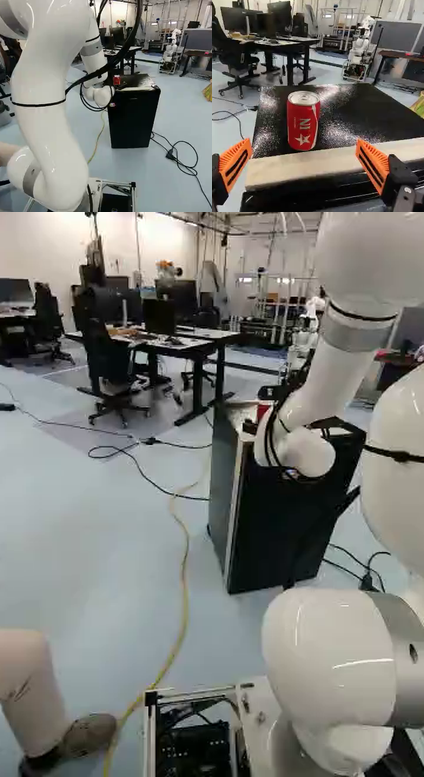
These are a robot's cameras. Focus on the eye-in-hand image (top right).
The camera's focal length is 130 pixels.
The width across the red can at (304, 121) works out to 54 mm.
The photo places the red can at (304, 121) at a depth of 220 mm.
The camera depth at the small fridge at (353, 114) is 380 mm.
